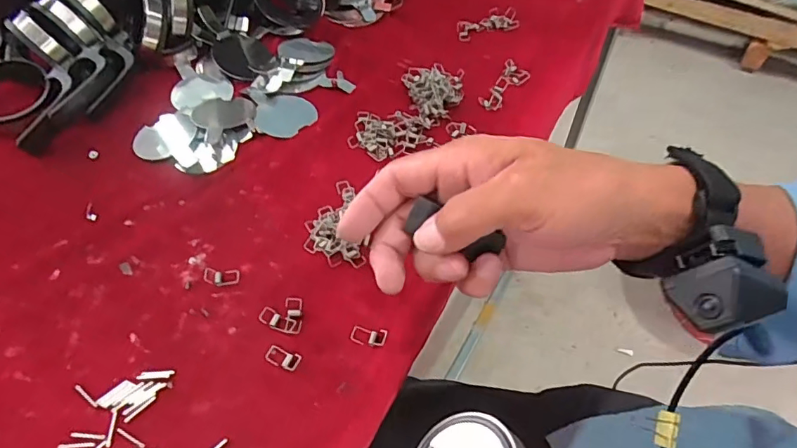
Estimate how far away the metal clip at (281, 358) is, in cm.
32.4
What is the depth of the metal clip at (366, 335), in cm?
33.2
